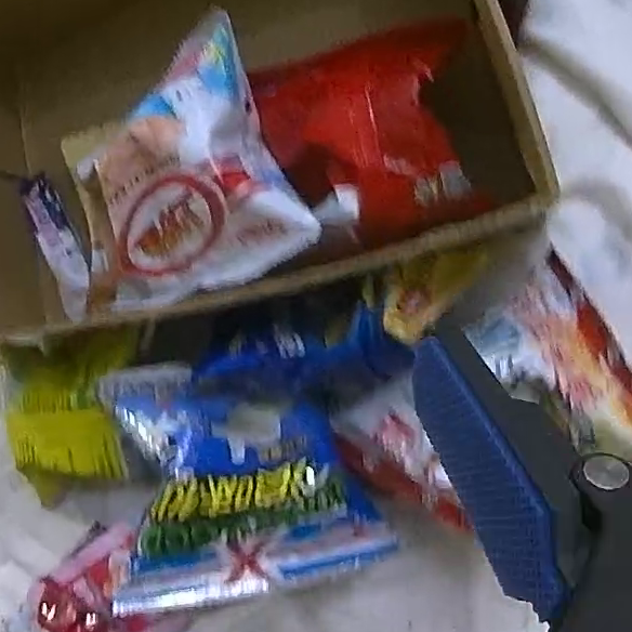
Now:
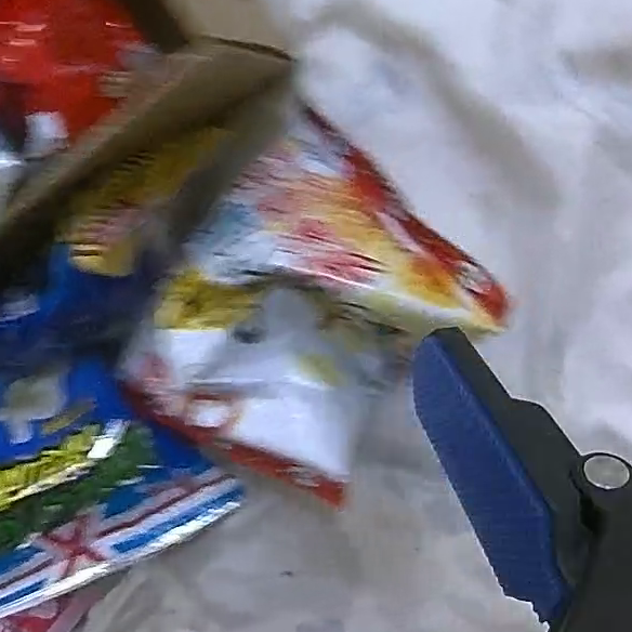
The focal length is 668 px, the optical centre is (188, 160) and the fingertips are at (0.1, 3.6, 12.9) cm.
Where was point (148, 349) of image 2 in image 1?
[388, 409]
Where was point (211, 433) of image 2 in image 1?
[426, 491]
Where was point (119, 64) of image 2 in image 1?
[435, 176]
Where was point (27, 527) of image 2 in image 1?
[221, 534]
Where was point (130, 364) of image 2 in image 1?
[360, 417]
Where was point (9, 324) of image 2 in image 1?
[281, 358]
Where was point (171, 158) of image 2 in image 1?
[455, 264]
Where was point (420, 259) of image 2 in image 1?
[623, 396]
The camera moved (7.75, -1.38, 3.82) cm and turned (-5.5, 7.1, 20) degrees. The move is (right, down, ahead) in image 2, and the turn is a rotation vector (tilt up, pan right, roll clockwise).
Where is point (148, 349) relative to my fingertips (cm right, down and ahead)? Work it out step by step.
Same point in image 1: (388, 409)
Lens distortion: too large to triangulate
Depth ≈ 19.2 cm
Right of the camera ≈ -1.2 cm
Down from the camera ≈ 5.6 cm
From the fingertips = (right, down, depth) - fingertips = (-1.2, 5.6, 19.2) - (0.1, 3.6, 12.9) = (-1.3, 2.0, 6.3) cm
Between the fingers? no
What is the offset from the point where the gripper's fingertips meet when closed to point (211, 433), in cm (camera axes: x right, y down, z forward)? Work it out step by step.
Same point in image 1: (426, 491)
Lens distortion: too large to triangulate
Depth ≈ 16.2 cm
Right of the camera ≈ 0.6 cm
Down from the camera ≈ 7.0 cm
From the fingertips = (right, down, depth) - fingertips = (0.6, 7.0, 16.2) - (0.1, 3.6, 12.9) = (0.5, 3.4, 3.3) cm
Between the fingers? no
